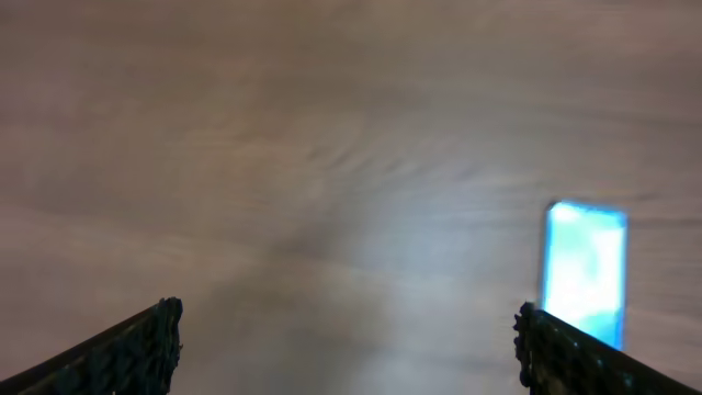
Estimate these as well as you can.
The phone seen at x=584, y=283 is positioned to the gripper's right.
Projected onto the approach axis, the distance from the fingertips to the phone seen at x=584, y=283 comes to 20.9 cm.
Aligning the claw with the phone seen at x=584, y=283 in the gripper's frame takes 23.2 cm right and 16.0 cm down.
